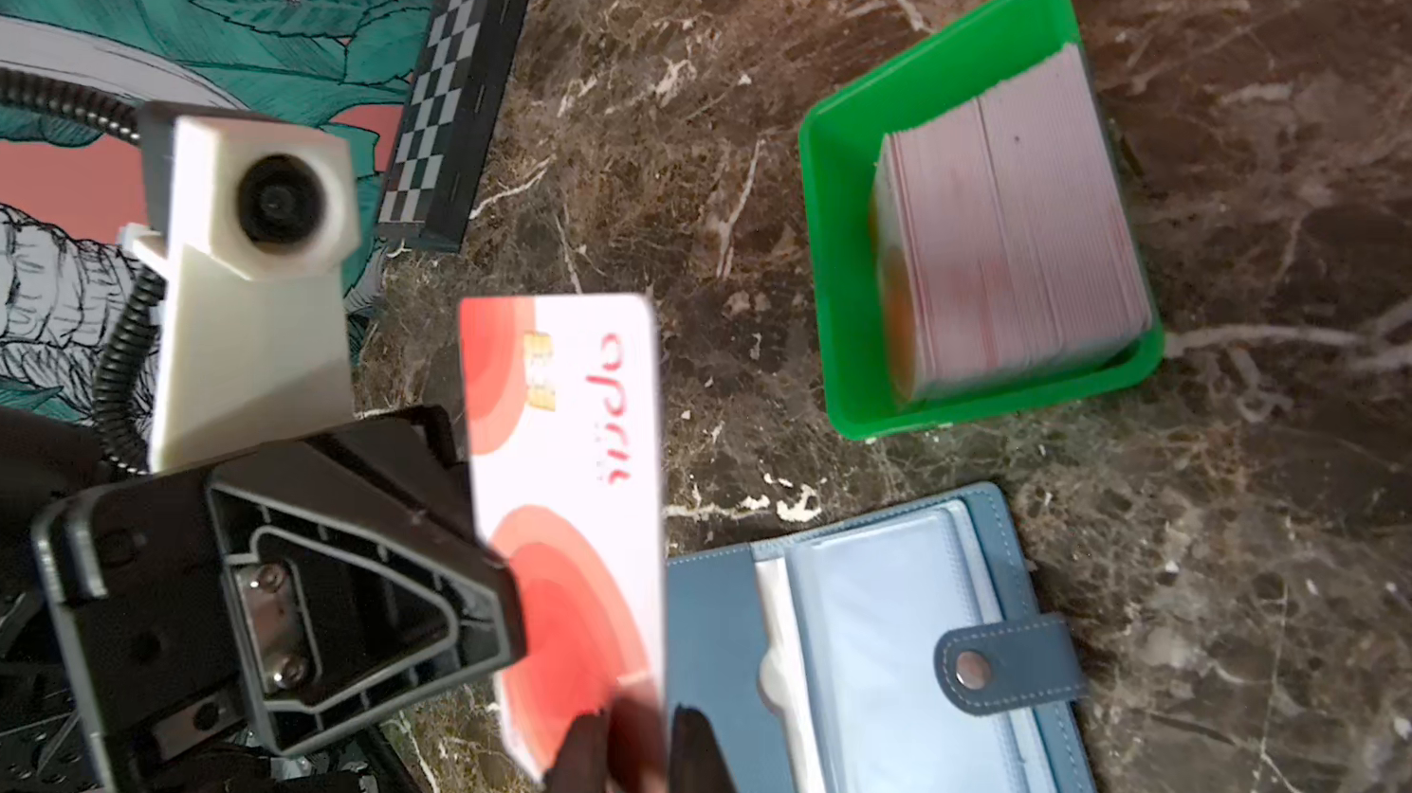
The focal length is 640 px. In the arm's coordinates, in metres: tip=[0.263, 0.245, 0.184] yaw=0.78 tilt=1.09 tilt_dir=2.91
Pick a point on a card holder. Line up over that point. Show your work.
Card holder: at (824, 625)
Spot straight below the gripper: (963, 703)
Error right in the picture ~ -0.060 m
Error up in the picture ~ 0.022 m
Picture right, in the arm's axes = (cos(yaw), sin(yaw)) = (cos(0.78), sin(0.78)) = (0.711, 0.703)
Picture up, in the arm's axes = (-sin(yaw), cos(yaw)) = (-0.703, 0.711)
Move = error right * picture right + error up * picture up = -0.060 * (0.711, 0.703) + 0.022 * (-0.703, 0.711) = (-0.058, -0.027) m
New position = tip + move = (0.263, 0.245) + (-0.058, -0.027) = (0.205, 0.218) m
Distance to move = sqrt((-0.058)**2 + (-0.027)**2) = 0.064 m
Lined up before the move (within 0.02 m)? 0.064 >= 0.02, so no
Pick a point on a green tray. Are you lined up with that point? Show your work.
Green tray: at (1020, 29)
Spot straight below the gripper: (963, 703)
Error right in the picture ~ 0.054 m
Error up in the picture ~ 0.197 m
Picture right, in the arm's axes = (cos(yaw), sin(yaw)) = (cos(0.78), sin(0.78)) = (0.711, 0.703)
Picture up, in the arm's axes = (-sin(yaw), cos(yaw)) = (-0.703, 0.711)
Move = error right * picture right + error up * picture up = 0.054 * (0.711, 0.703) + 0.197 * (-0.703, 0.711) = (-0.100, 0.178) m
New position = tip + move = (0.263, 0.245) + (-0.100, 0.178) = (0.163, 0.423) m
Distance to move = sqrt((-0.100)**2 + 0.178**2) = 0.204 m
Lined up (within 0.02 m)? 0.204 >= 0.02, so no
